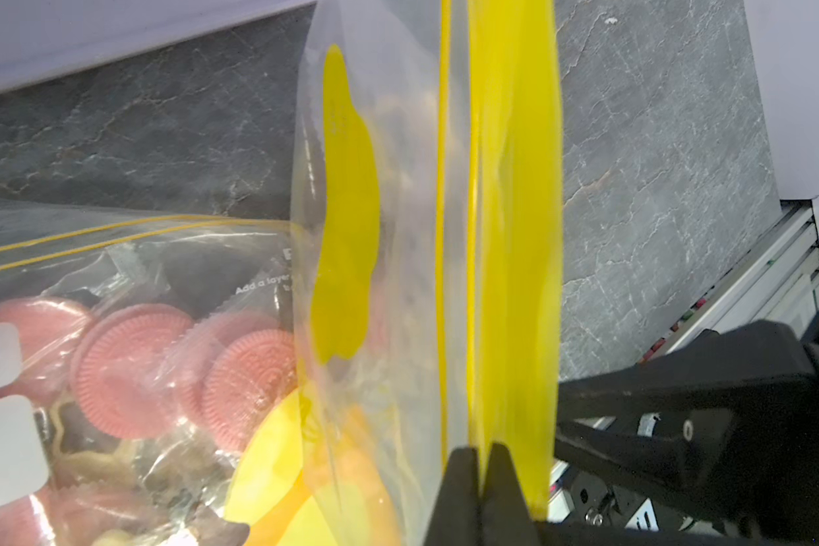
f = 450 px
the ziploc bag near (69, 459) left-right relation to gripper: left
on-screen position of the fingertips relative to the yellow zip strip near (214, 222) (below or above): below
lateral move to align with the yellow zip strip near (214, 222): left by 11.2 cm
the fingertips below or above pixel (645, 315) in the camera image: below
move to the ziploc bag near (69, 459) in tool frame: left by 13.3 cm, down by 4.5 cm, forward by 3.7 cm
